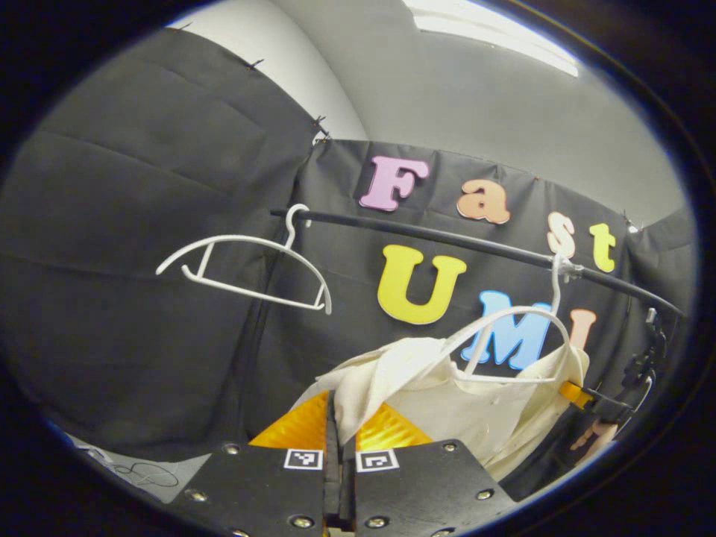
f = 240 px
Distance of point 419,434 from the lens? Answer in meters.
I'd say 0.079m.
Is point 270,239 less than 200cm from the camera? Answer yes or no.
Yes
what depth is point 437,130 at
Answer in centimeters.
Its depth is about 204.3cm.
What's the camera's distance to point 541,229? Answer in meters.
Roughly 0.716m.
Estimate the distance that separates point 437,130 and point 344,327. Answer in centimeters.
Around 242.8cm.
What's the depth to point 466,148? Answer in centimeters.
It's 211.8cm away.
